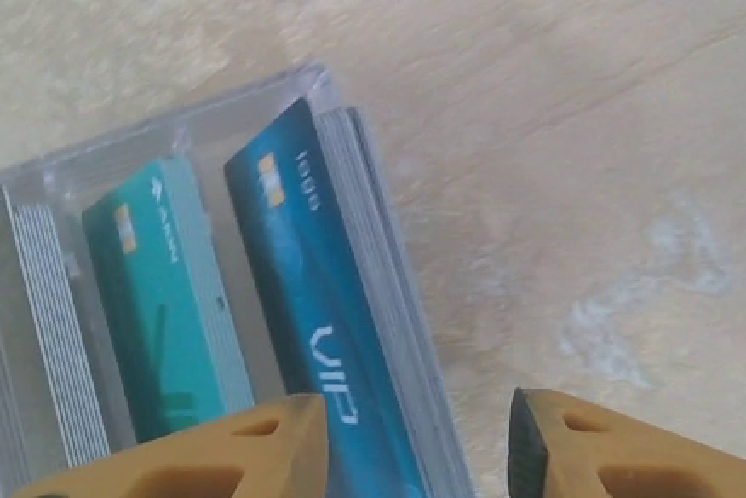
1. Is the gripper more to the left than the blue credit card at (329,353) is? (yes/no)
no
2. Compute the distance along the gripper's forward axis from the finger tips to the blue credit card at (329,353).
38 mm.
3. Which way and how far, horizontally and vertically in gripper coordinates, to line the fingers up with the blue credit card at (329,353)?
19 mm to the left / 21 mm down.
